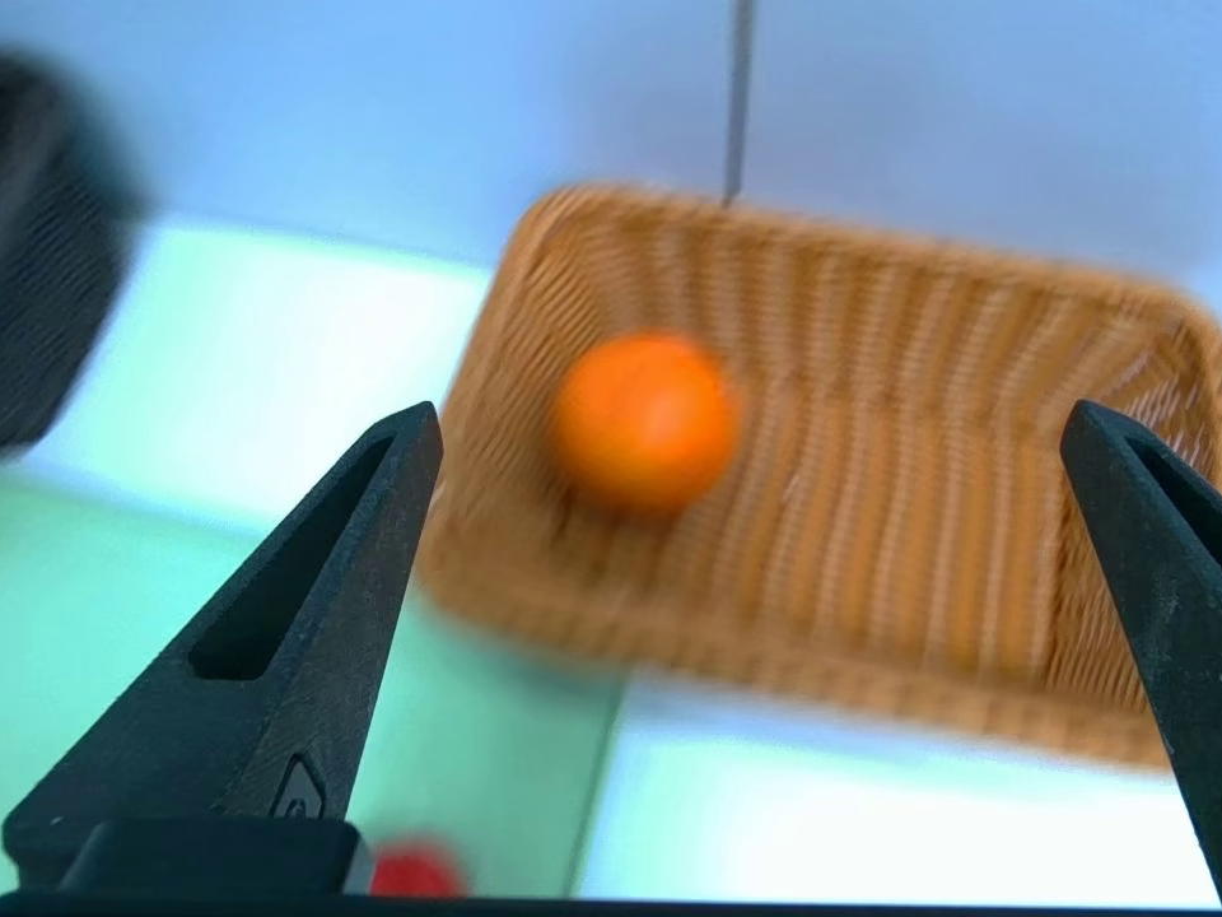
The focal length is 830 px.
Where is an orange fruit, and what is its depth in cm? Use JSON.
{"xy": [646, 418], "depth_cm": 32.1}
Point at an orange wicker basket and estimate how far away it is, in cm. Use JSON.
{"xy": [877, 583], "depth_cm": 36.2}
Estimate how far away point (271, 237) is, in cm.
45.5
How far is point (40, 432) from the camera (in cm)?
40.1
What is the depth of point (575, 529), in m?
0.369
